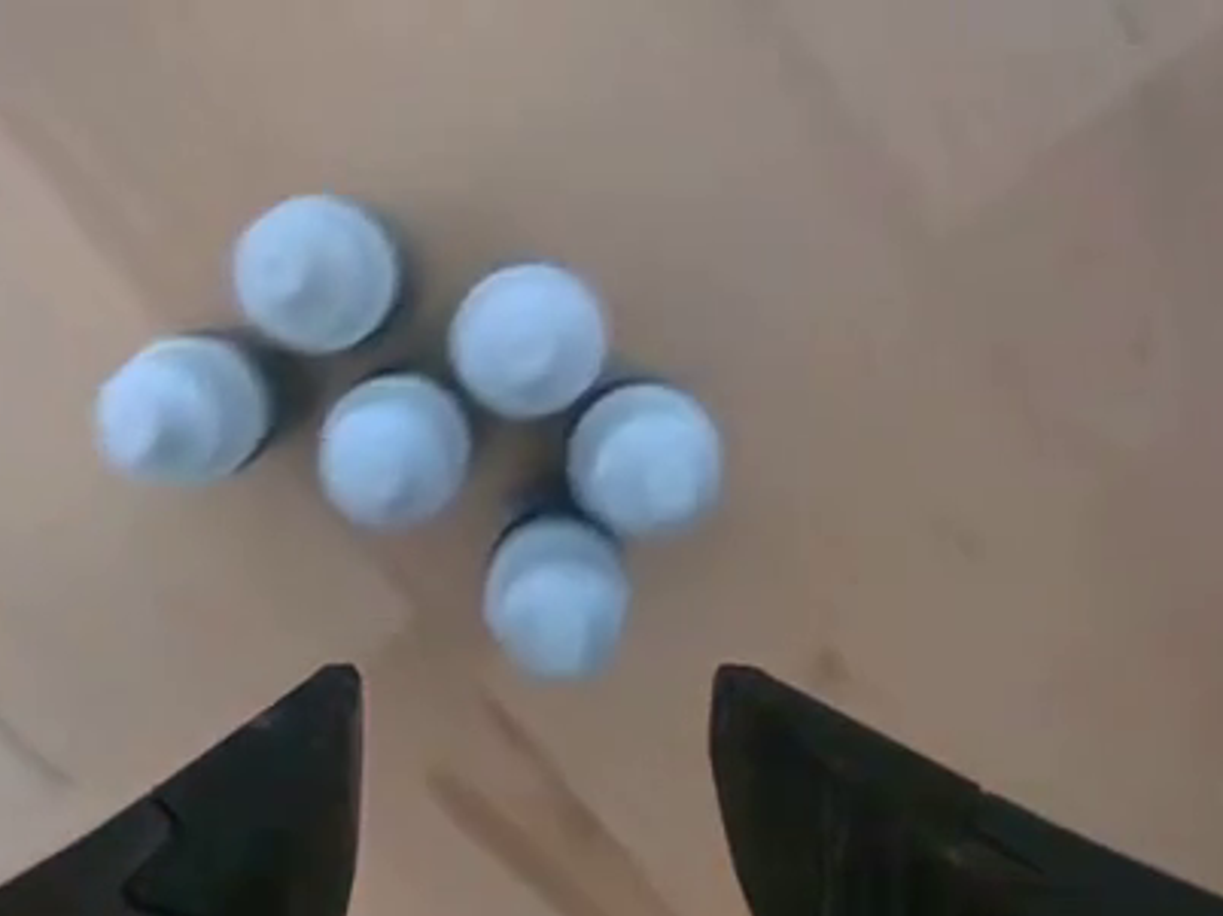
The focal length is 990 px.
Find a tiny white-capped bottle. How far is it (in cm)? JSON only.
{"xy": [533, 324], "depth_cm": 10.5}
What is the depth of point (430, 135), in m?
0.137
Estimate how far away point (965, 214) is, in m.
0.137
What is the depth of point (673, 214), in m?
0.139
